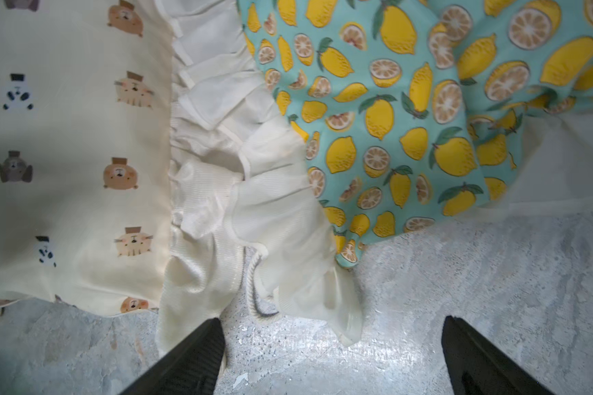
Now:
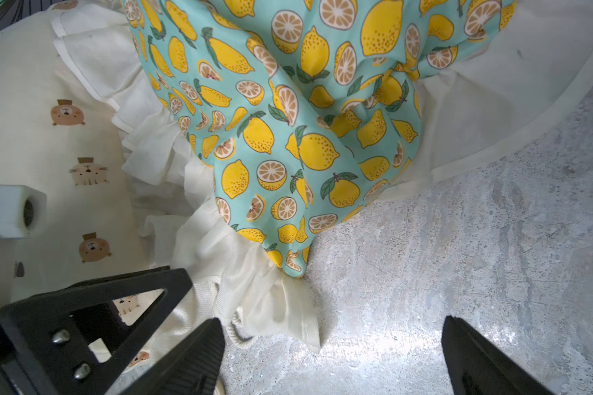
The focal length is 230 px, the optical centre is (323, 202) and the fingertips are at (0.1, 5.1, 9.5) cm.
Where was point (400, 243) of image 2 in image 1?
[459, 263]
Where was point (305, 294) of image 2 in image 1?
[351, 286]
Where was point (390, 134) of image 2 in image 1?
[507, 160]
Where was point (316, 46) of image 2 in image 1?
[484, 54]
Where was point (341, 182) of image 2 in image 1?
[466, 193]
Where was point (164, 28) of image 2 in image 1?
out of view
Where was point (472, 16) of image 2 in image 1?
out of view
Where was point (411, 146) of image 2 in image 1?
[510, 176]
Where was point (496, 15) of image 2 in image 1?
out of view
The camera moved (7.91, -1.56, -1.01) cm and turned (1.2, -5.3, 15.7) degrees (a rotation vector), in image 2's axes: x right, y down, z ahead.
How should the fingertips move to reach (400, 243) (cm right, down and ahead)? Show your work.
Same point in image 1: (459, 263)
Lens distortion: small
With the camera's turn undone = (459, 263) rotated by (-1.2, 5.3, -15.7) degrees = (503, 227)
Parallax in x = 503 - 400 = 103 px
Pixels from centre = 503 - 323 = 180 px
Depth = (focal length · move right - pixels from centre · move ahead) / parallax = (230 · 7.91 - 180 · (-1.01)) / 103 = (1819.3 - (-181.8)) / 103 = 2001.1 / 103 = 19.4 cm
Right of the camera ≈ 6.5 cm
Down from the camera ≈ 3.3 cm
Offset = (right, down, depth) - fingertips = (6.5, 3.3, 19.4) - (0.1, 5.1, 9.5) = (6.4, -1.8, 9.9) cm
Between the fingers? no
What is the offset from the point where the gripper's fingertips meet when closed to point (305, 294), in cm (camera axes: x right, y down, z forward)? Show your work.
Same point in image 1: (351, 286)
Lens distortion: small
With the camera's turn undone = (351, 286) rotated by (-1.2, 5.3, -15.7) degrees = (396, 279)
Parallax in x = 396 - 305 = 91 px
Pixels from centre = 396 - 323 = 73 px
Depth = (focal length · move right - pixels from centre · move ahead) / parallax = (230 · 7.91 - 73 · (-1.01)) / 91 = (1819.3 - (-73.73)) / 91 = 1893.03 / 91 = 20.8 cm
Right of the camera ≈ -1.7 cm
Down from the camera ≈ 7.8 cm
Offset = (right, down, depth) - fingertips = (-1.7, 7.8, 20.8) - (0.1, 5.1, 9.5) = (-1.8, 2.7, 11.3) cm
Between the fingers? no
